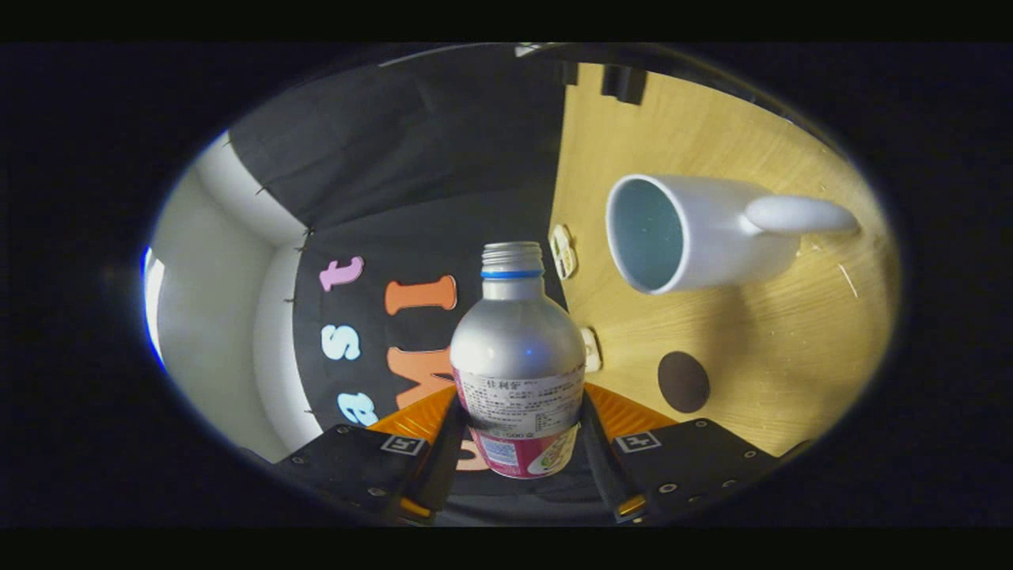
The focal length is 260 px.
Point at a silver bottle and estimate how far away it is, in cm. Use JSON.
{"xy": [518, 356], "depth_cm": 9.6}
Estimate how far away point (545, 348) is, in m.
0.10
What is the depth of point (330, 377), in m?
0.88
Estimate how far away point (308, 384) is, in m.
0.87
